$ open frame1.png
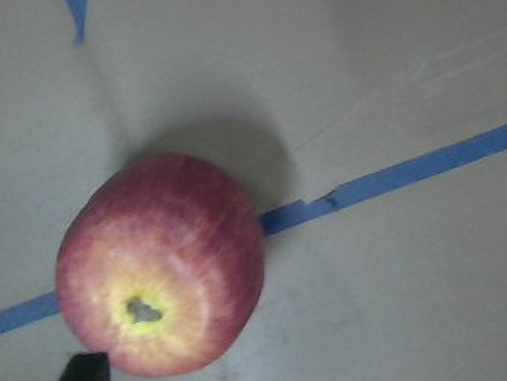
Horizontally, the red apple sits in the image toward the left.
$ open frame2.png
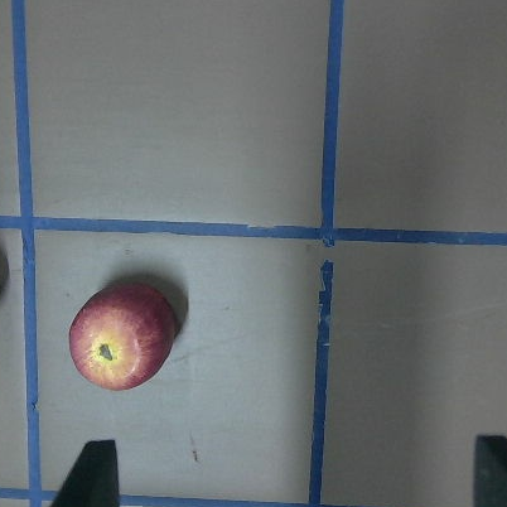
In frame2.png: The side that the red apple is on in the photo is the left.
